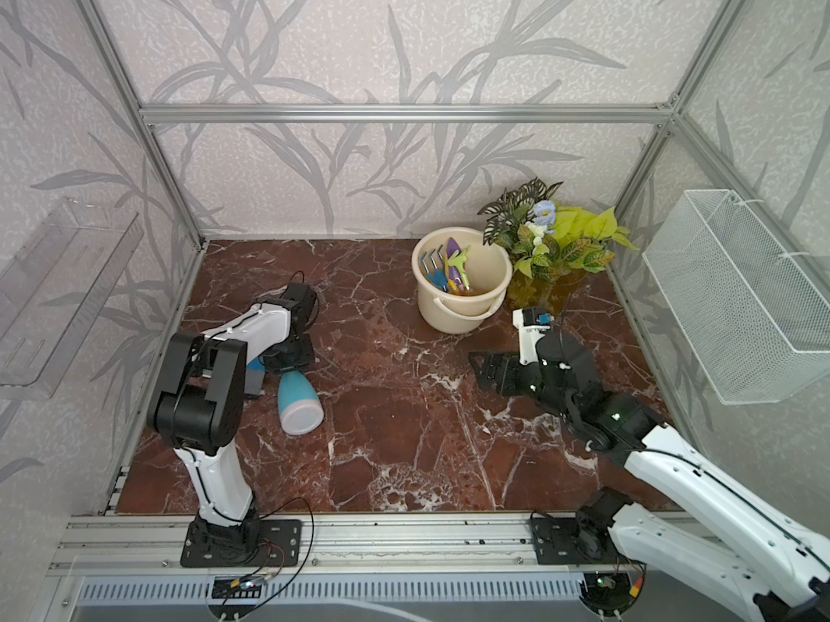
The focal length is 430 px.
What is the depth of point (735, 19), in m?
0.800
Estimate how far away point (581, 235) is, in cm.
96.8
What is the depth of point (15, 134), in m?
0.668
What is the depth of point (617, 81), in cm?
93.4
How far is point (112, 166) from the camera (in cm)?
90.6
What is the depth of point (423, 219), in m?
1.236
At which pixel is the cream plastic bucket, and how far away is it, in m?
(462, 275), 1.012 m
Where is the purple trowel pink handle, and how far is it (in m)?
(452, 247), 1.014 m
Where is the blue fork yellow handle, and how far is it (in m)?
(437, 276), 1.007 m
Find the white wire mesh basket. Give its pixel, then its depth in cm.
(761, 335), 62.1 cm
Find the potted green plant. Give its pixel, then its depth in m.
(547, 242), 0.916 m
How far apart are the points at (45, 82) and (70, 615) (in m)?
0.879
